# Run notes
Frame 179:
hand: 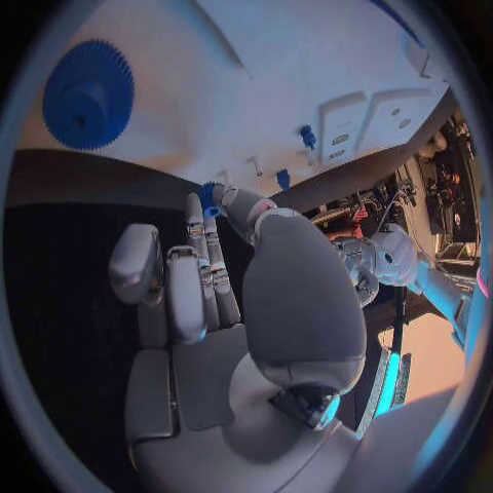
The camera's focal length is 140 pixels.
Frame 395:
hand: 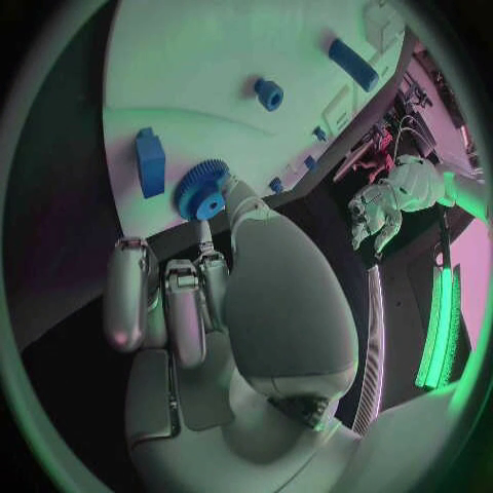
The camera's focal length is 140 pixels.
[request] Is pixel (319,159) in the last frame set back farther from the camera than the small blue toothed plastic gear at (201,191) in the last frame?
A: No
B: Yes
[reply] B
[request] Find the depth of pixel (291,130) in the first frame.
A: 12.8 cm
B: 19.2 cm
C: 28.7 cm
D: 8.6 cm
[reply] A
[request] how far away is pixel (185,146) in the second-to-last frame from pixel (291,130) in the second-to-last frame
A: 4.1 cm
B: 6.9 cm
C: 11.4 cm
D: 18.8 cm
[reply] C
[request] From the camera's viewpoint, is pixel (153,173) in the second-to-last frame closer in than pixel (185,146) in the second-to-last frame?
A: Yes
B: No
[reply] B
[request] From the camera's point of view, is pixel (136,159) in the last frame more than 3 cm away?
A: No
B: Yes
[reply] B
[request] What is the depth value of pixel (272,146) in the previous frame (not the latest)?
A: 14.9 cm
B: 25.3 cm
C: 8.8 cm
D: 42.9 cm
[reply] A
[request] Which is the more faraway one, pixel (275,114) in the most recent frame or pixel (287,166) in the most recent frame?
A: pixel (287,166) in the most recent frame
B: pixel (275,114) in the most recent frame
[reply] A
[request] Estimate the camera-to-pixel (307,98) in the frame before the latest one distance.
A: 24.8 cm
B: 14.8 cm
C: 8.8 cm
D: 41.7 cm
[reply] C
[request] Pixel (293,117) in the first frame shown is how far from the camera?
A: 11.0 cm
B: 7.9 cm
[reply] A
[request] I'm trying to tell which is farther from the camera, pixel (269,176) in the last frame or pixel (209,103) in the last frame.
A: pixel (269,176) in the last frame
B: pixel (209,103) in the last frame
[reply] A
